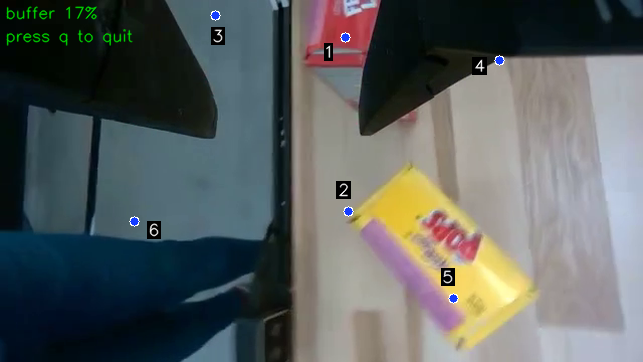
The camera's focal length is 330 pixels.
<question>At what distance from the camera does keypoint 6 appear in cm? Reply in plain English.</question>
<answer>It's about 126.4 centimetres away.</answer>
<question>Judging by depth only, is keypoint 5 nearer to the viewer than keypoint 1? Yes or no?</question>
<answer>yes</answer>
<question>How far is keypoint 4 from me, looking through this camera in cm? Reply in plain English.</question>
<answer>It's 25.0 centimetres away.</answer>
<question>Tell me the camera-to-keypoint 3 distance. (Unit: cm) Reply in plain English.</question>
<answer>It's roughly 123.3 centimetres from the lens.</answer>
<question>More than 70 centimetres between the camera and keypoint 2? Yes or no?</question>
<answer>no</answer>
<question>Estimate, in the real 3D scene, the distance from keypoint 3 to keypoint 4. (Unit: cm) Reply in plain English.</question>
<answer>Around 123.6 centimetres.</answer>
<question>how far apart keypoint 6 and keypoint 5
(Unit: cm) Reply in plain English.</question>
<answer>That's roughly 138.0 centimetres.</answer>
